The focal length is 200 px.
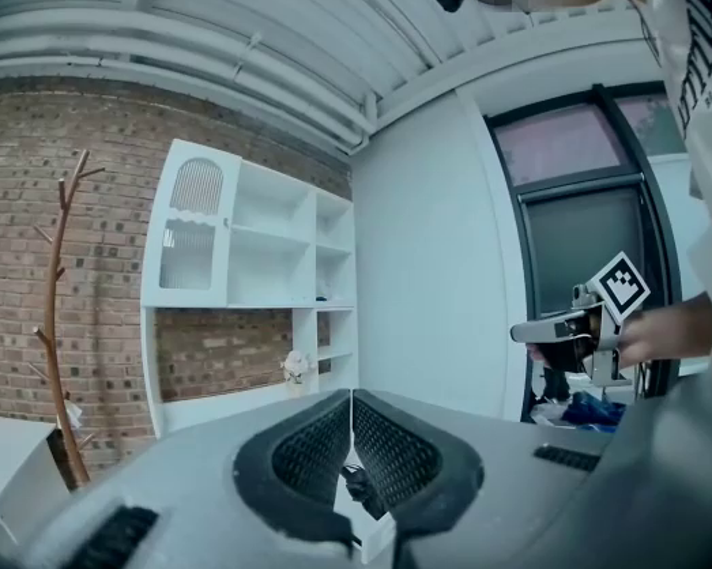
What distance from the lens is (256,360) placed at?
1.021 metres

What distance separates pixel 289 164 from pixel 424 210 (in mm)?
982

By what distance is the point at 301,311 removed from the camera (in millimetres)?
1049

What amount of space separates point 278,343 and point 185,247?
2.420 ft

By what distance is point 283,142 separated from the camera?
128.7 cm

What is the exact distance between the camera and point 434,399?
43.15 inches

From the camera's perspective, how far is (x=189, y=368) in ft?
2.523

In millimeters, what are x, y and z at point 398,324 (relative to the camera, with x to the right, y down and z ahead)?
(279, 265, 1331)

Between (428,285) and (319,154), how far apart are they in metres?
1.342

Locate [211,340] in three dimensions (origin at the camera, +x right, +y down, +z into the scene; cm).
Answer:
(-71.2, 27.8, 86.6)

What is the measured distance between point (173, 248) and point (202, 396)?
72.8 centimetres

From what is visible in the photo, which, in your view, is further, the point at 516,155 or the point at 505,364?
the point at 516,155

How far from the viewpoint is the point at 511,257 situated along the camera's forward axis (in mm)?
897

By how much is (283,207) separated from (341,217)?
363 mm

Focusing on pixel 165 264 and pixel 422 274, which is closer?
pixel 165 264

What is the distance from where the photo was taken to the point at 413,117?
4.426 feet

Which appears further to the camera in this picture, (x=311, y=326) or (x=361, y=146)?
(x=361, y=146)

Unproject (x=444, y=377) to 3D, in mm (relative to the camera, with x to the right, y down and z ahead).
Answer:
(514, 536, 1078)

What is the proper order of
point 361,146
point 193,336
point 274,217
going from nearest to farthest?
point 193,336 < point 274,217 < point 361,146

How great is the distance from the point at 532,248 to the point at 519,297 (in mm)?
415

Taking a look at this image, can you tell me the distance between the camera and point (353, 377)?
1139 millimetres

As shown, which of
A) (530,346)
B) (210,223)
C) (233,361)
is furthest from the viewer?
(233,361)

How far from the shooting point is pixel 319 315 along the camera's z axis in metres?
1.347
